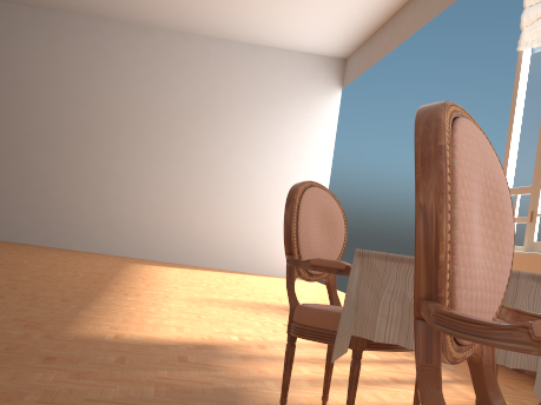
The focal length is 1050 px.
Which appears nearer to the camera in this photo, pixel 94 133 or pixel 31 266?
pixel 31 266

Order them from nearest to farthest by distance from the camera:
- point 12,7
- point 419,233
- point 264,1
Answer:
point 419,233 → point 264,1 → point 12,7

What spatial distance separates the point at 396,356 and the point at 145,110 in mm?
12086

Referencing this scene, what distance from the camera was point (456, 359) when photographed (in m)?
1.62

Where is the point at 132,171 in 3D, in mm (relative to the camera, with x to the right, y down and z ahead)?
(-2371, -531, 18292)

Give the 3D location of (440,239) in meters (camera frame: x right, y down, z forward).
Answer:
(0.24, 0.05, 1.47)

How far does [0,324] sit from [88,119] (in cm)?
1267

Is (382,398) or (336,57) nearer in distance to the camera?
(382,398)

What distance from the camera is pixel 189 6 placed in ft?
53.2

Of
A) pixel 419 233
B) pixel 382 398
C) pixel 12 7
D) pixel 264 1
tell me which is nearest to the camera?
pixel 419 233

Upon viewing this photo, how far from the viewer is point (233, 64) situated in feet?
60.7

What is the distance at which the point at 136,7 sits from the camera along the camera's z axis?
55.5 feet

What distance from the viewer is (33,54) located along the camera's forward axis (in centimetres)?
1818

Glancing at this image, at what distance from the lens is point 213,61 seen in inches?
727

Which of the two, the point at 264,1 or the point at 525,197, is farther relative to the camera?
the point at 264,1

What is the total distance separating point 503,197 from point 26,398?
2443 mm

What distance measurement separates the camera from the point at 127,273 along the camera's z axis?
42.2ft

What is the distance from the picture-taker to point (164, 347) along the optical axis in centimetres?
572

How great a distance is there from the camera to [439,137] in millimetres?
1516

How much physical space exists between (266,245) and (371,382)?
43.0 feet

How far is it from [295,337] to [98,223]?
1441cm

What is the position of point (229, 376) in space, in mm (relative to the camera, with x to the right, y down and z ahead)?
(-194, 821, 4920)

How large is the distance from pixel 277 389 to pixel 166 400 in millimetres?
811
